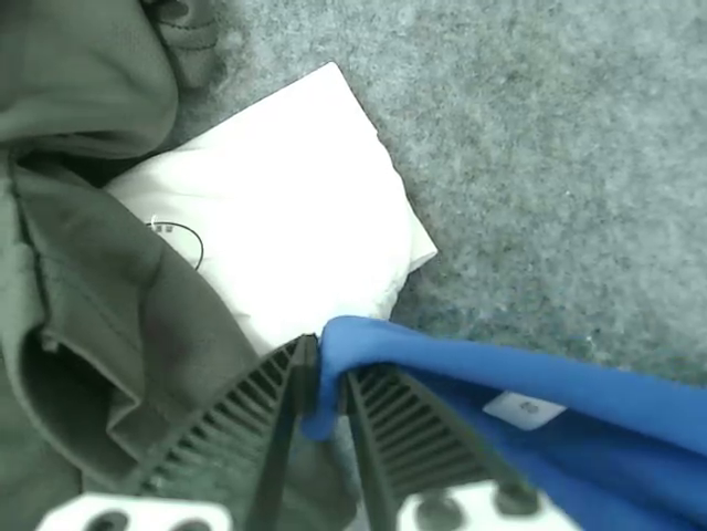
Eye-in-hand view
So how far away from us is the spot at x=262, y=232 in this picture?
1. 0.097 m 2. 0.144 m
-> 2. 0.144 m
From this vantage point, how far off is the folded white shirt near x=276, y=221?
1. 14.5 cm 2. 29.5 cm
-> 1. 14.5 cm
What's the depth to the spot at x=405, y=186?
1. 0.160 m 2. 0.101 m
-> 1. 0.160 m
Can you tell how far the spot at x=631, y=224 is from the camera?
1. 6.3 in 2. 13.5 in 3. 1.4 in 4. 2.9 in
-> 1. 6.3 in
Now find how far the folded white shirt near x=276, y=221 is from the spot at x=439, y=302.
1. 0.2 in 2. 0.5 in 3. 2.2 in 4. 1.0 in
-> 3. 2.2 in
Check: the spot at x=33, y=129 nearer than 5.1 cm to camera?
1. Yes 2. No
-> 2. No
